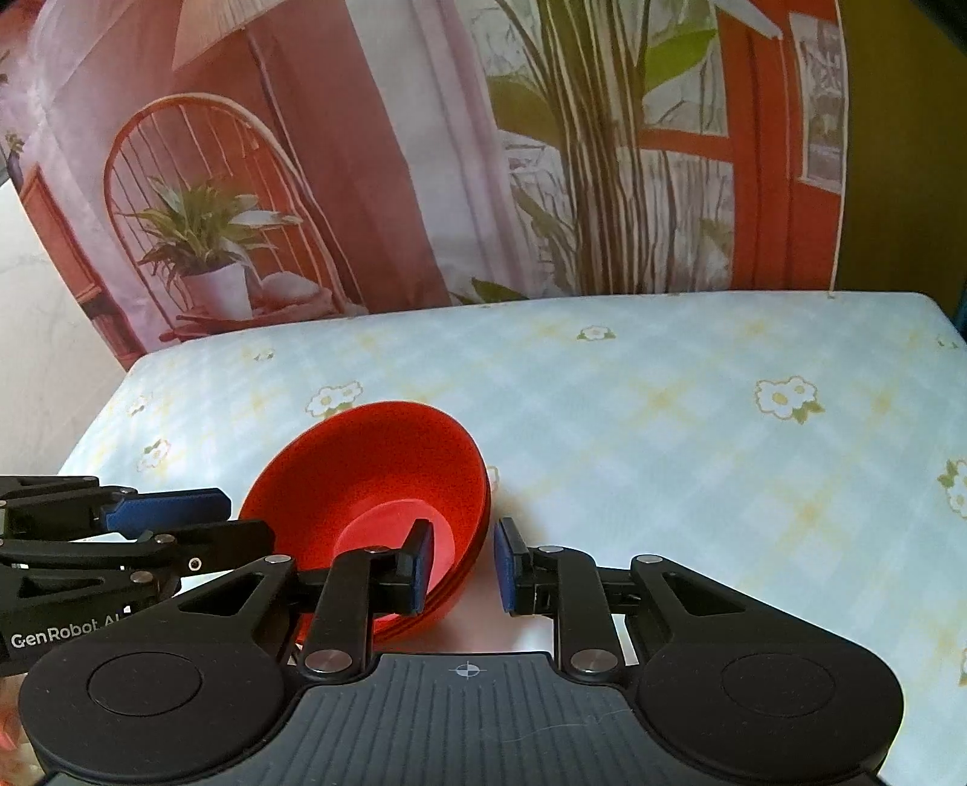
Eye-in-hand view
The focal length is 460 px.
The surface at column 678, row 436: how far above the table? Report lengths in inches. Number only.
0.0
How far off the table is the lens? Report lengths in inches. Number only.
7.4
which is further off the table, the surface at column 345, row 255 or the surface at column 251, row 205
surface at column 251, row 205
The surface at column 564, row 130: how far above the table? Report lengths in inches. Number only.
5.0
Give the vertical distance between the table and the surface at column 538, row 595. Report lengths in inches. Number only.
3.6
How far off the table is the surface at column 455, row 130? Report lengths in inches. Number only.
5.5
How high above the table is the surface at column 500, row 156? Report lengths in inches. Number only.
4.3
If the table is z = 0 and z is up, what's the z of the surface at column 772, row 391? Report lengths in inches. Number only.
0.0
